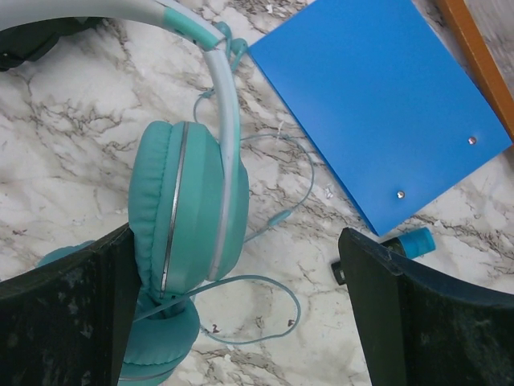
Query: gripper axis vs the teal headphones at (x=189, y=190): inside 2cm?
Result: No
